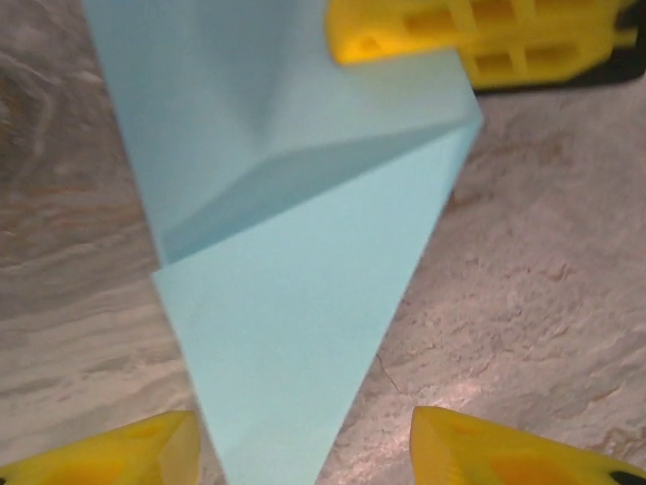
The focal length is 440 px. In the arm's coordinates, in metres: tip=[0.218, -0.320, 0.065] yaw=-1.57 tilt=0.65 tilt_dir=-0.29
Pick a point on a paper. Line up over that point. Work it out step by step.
Paper: pixel (296, 312)
Spot straight below the gripper: (278, 410)
Gap right in the image ≈ 0.004 m
Gap up in the image ≈ 0.027 m
Image right, in the arm's axes = (cos(yaw), sin(yaw)) = (cos(-1.57), sin(-1.57)) = (0.001, -1.000)
Image up, in the arm's axes = (-sin(yaw), cos(yaw)) = (1.000, 0.001)
Move = gap right × image right + gap up × image up = 0.004 × (0.001, -1.000) + 0.027 × (1.000, 0.001) = (0.027, -0.004) m
New position = tip + move = (0.218, -0.320) + (0.027, -0.004) = (0.245, -0.324) m
Length of the move = √(0.027² + (-0.004)²) = 0.027 m
Lined up before moving (within 0.02 m)? 0.027 ≥ 0.02, so no
